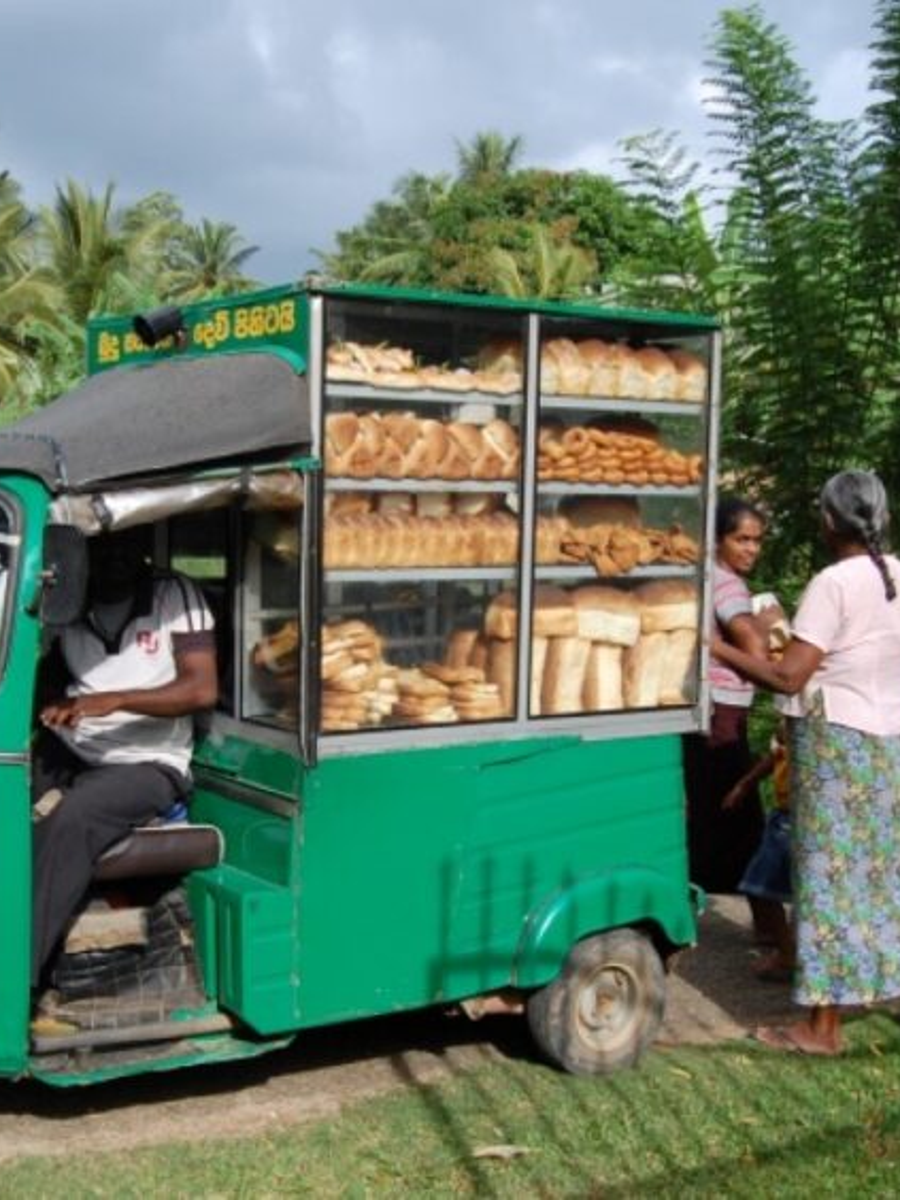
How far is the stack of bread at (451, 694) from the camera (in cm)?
465.2
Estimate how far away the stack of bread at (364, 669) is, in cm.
447.3
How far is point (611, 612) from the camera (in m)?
4.855
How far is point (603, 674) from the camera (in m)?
4.875
